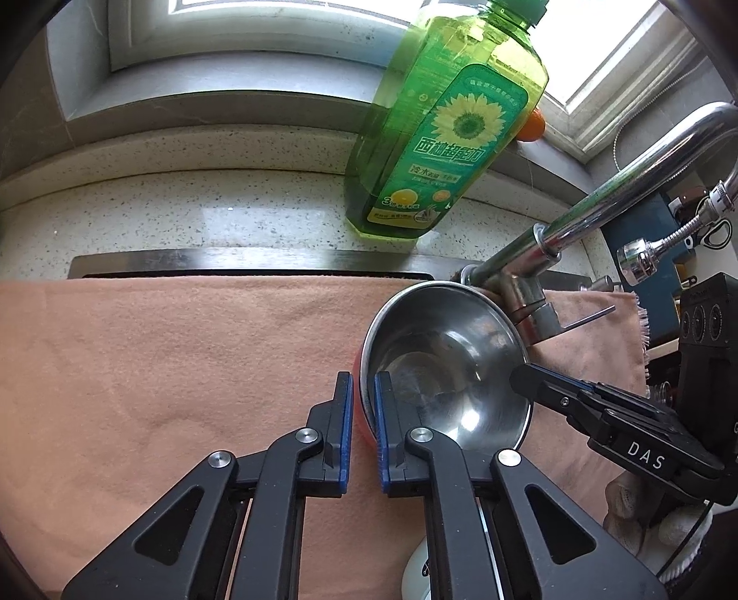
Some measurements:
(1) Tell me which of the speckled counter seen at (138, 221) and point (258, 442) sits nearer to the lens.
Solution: point (258, 442)
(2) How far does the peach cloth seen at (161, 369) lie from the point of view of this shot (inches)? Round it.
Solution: 5 in
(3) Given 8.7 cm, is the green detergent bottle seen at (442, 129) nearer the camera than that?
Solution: no
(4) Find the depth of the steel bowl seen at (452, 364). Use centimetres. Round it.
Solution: 17 cm
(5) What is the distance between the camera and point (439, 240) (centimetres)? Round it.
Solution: 29 cm
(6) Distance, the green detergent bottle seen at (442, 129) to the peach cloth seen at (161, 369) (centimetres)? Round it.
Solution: 22 cm
